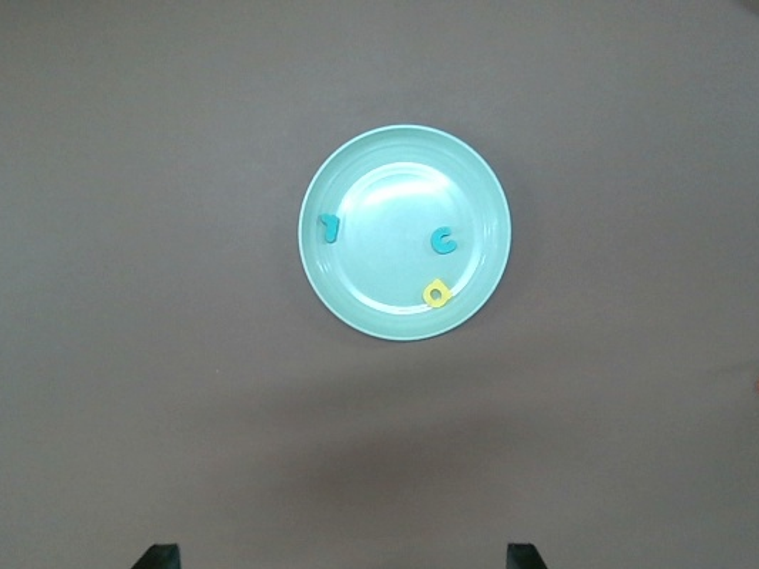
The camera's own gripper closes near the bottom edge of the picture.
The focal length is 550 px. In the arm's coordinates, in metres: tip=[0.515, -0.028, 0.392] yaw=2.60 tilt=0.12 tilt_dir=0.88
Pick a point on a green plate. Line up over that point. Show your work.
Green plate: at (406, 224)
Where the gripper would land: (376, 332)
Gap right in the image: about 0.031 m
Gap up in the image: about 0.102 m
Image right, in the arm's axes = (cos(yaw), sin(yaw)) = (cos(2.60), sin(2.60)) = (-0.857, 0.516)
Image up, in the arm's axes = (-sin(yaw), cos(yaw)) = (-0.516, -0.857)
Move = gap right * image right + gap up * image up = 0.031 * (-0.857, 0.516) + 0.102 * (-0.516, -0.857) = (-0.079, -0.071) m
New position = tip + move = (0.515, -0.028) + (-0.079, -0.071) = (0.436, -0.099) m
Length of the move = sqrt((-0.079)^2 + (-0.071)^2) = 0.106 m
Lined up before the move (within 0.02 m)? 0.106 >= 0.02, so no
